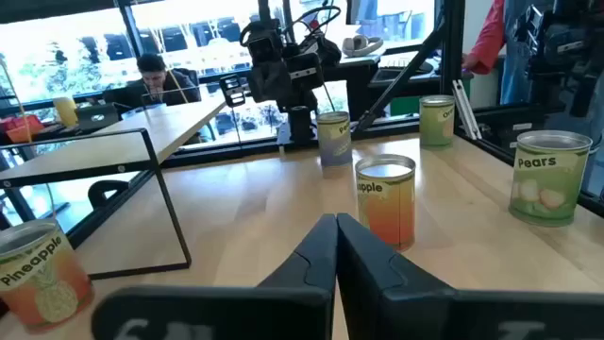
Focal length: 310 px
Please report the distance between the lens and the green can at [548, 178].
34.0 cm
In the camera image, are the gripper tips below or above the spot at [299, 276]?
above
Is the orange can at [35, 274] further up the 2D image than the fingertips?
no
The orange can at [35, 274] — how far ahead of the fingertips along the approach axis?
14.7 cm
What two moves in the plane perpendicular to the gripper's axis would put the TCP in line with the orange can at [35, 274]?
27.4 cm left and 13.9 cm down
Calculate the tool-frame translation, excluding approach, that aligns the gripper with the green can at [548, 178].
26.4 cm right and 6.6 cm down
